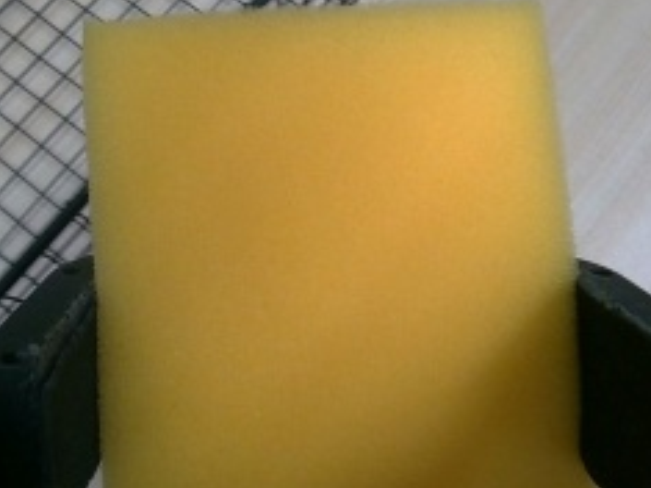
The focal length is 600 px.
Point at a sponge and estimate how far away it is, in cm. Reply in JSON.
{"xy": [333, 306], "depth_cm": 8.0}
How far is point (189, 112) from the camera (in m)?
0.081
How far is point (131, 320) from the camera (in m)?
0.080
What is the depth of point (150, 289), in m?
0.080
